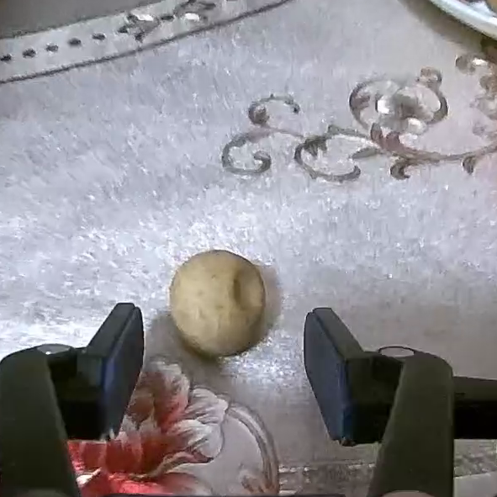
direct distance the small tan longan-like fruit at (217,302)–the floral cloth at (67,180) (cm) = 8
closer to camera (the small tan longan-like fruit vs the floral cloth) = small tan longan-like fruit
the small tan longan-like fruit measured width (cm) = 3
